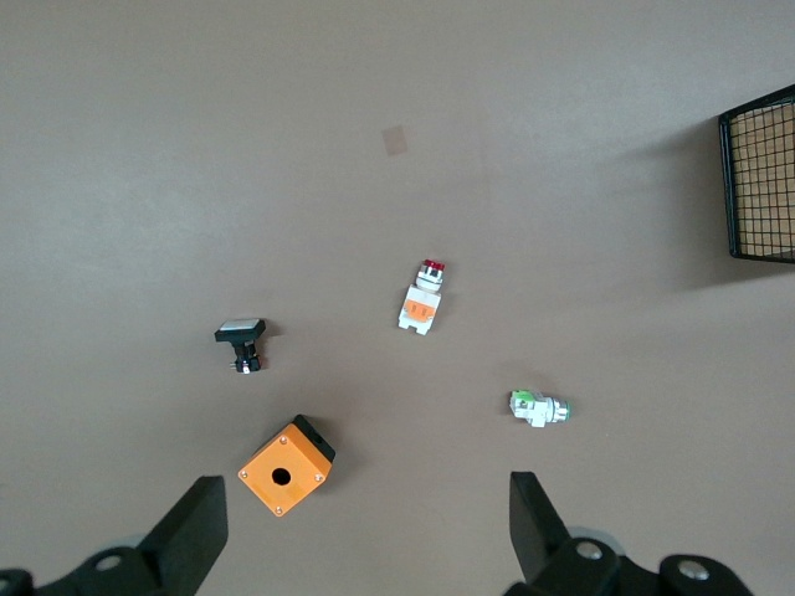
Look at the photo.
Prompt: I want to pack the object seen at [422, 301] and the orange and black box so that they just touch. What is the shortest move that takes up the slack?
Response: Roughly 16.4 cm.

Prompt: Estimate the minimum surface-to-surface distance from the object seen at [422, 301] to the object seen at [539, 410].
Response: Roughly 12.2 cm.

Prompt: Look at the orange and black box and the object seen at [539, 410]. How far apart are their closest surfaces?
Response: Roughly 21.7 cm.

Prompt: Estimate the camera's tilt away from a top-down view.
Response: Roughly 10°.

